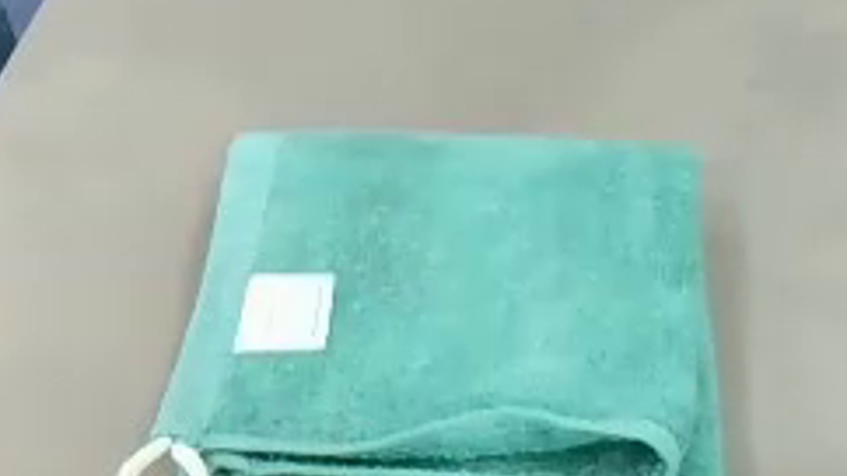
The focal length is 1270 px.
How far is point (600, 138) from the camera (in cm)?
52.8
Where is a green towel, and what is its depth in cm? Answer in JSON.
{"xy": [509, 383], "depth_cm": 41.5}
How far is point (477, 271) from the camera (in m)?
0.458
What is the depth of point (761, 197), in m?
0.512
